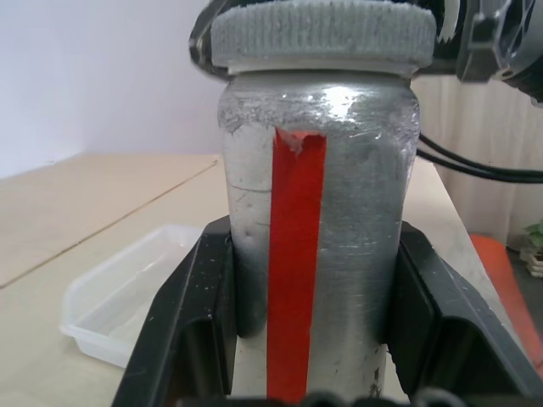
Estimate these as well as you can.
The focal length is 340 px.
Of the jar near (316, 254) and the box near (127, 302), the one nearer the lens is the jar.
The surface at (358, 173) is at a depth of 2.4 inches.
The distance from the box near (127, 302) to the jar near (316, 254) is 8.0 inches.
